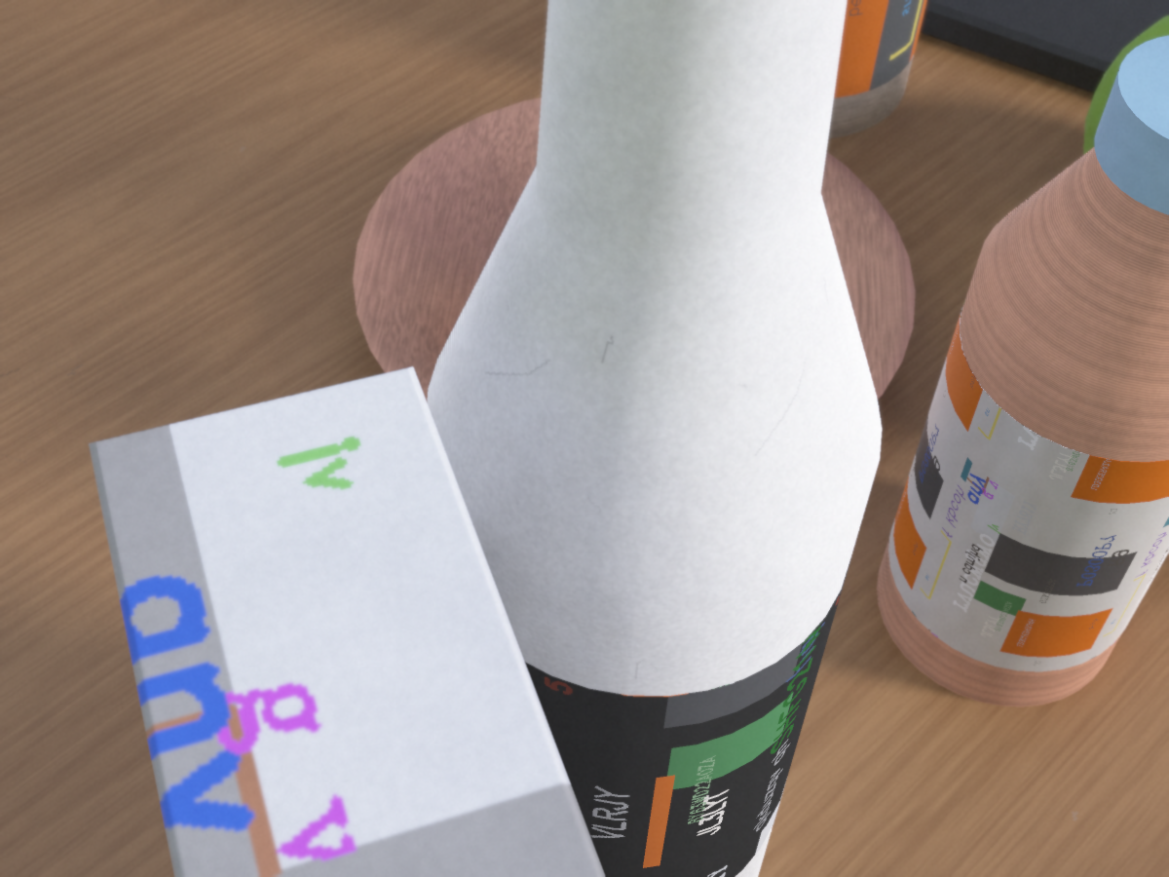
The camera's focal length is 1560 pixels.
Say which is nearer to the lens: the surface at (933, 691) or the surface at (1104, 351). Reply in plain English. Going with the surface at (1104, 351).
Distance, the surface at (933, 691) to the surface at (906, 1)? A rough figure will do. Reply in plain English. That's roughly 19 centimeters.
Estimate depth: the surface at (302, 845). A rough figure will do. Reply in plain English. 13 centimeters.
